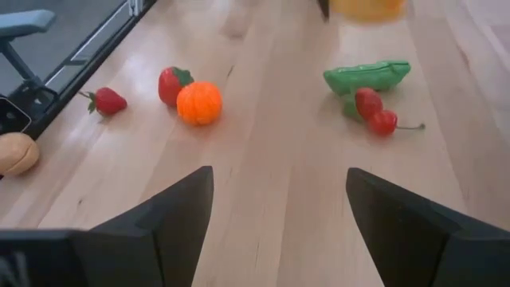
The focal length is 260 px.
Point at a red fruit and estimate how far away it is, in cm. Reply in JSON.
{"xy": [176, 78], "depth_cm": 30.9}
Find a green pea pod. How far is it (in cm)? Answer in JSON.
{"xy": [379, 76], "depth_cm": 28.1}
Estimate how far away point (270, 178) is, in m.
0.25
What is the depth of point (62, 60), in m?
2.29
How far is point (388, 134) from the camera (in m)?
0.26
